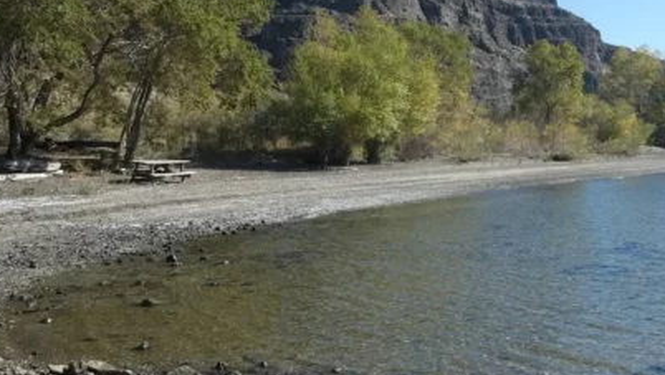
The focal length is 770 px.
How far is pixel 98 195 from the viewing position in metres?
27.1

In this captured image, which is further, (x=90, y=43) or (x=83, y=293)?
(x=90, y=43)

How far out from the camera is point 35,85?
32.2m

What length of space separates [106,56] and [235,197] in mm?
9634

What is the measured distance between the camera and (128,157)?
118 feet

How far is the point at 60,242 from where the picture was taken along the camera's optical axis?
18.8 meters

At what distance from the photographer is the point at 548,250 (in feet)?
64.9

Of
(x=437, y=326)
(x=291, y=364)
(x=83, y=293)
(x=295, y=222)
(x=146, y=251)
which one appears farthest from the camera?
(x=295, y=222)

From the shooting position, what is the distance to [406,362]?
32.5 feet

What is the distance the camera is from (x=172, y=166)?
33.5 metres

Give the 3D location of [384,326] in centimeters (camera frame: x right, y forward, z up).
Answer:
(82, 1189, -216)

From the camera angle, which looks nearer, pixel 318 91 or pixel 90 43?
pixel 90 43

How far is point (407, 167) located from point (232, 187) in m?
16.6

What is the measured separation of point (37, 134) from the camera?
115 ft

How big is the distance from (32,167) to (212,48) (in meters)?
8.45

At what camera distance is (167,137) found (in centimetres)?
4231

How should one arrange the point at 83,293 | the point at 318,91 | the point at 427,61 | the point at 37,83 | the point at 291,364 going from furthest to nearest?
1. the point at 427,61
2. the point at 318,91
3. the point at 37,83
4. the point at 83,293
5. the point at 291,364

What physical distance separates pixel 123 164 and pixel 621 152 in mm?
52363

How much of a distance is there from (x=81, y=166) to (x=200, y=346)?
81.6ft

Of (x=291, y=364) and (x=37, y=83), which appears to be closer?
(x=291, y=364)

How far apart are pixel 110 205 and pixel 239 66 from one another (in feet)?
39.9

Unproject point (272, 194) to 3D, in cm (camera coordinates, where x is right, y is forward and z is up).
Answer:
(-230, 3064, -26)

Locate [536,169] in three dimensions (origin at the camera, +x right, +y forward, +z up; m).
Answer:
(14.01, 51.36, 1.25)
